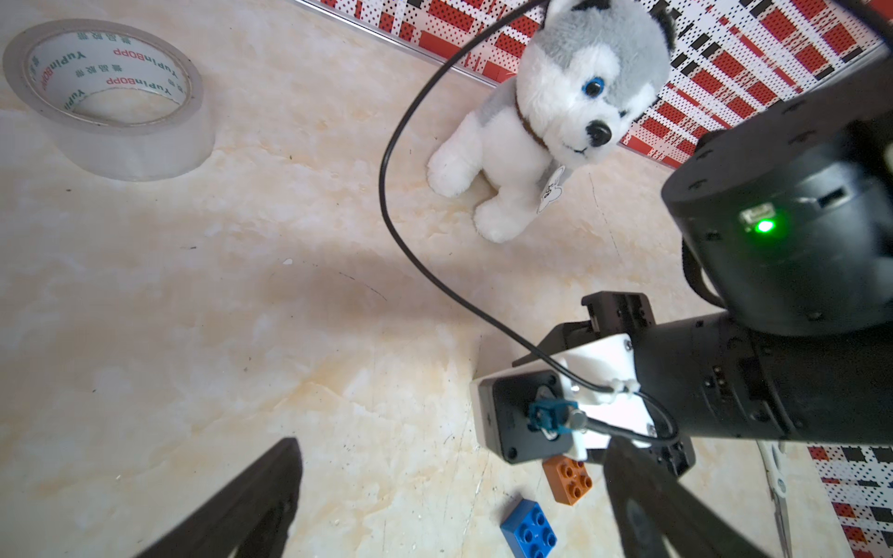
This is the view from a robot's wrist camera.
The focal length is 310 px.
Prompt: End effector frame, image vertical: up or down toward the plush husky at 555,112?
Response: up

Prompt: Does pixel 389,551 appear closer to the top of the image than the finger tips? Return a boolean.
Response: false

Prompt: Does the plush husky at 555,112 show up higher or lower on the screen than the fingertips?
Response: higher

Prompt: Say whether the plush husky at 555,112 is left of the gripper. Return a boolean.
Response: false

